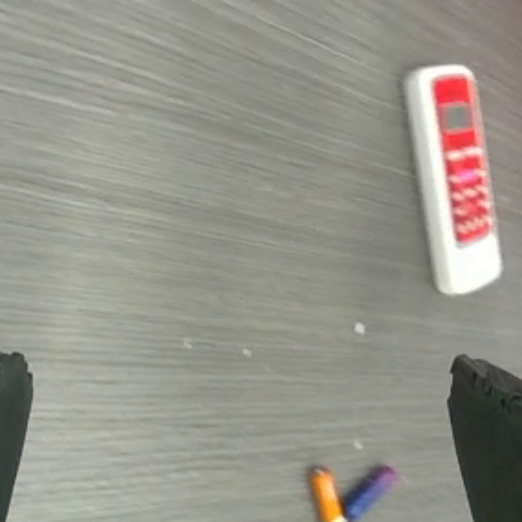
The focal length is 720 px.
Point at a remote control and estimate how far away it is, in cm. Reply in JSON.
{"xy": [456, 176], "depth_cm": 41.8}
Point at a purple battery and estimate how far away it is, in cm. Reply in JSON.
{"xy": [369, 488], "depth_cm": 37.7}
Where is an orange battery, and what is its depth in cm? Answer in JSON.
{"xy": [328, 508], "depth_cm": 35.3}
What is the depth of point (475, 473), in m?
0.14
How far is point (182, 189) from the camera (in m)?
0.31
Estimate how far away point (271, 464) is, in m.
0.34
